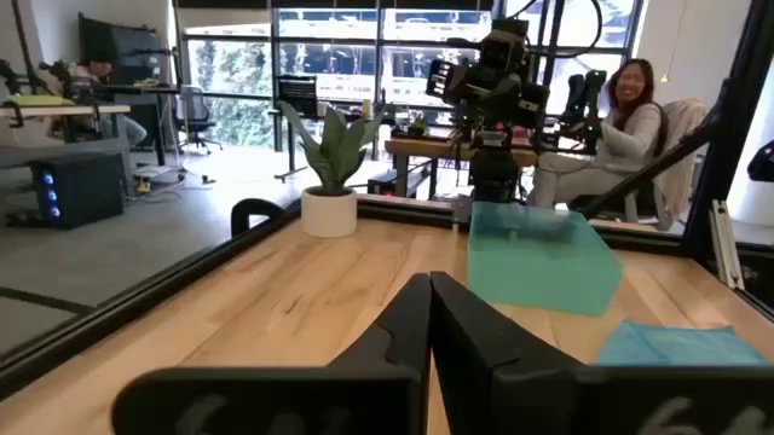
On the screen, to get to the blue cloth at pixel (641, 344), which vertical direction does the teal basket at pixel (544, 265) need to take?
Down
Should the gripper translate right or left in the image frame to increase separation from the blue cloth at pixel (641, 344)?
Left
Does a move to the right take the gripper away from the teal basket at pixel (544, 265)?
No
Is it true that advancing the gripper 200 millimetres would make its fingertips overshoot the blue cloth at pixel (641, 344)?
No
